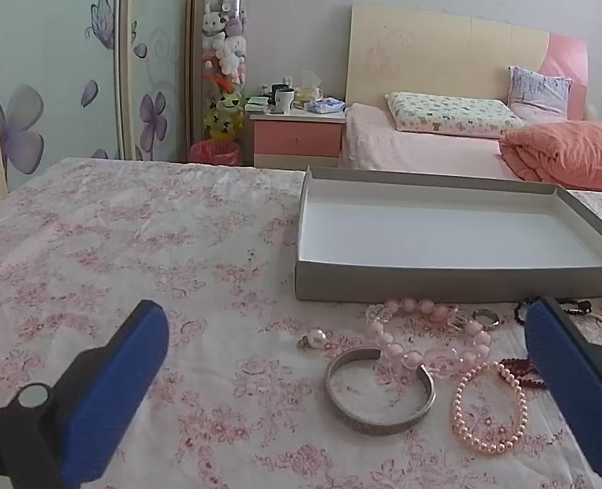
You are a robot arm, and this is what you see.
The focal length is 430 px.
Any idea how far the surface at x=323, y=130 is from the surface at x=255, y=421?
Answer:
1.912 m.
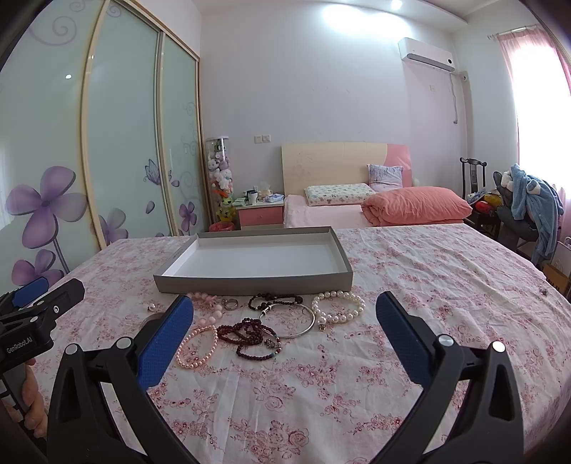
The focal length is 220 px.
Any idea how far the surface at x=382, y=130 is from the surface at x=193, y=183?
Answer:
2.121 m.
